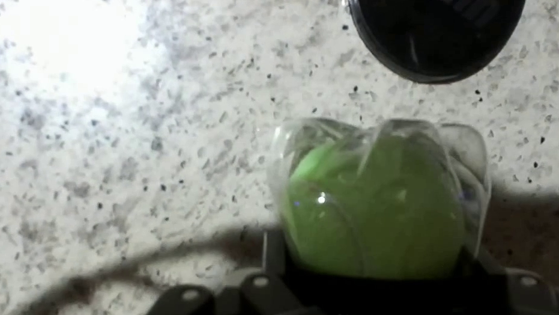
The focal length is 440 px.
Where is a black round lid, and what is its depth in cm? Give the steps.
Location: (436, 30)
Opposite edges: (359, 35), (510, 35)
Size in the image = 510 - 359 = 151 px
Real size: about 6.7 cm
Distance from the camera = focal length * real size / size in the image = 440 * 6.7 / 151 = 19.5 cm
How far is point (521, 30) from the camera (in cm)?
20.1
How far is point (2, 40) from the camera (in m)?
0.172
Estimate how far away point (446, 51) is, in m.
0.189
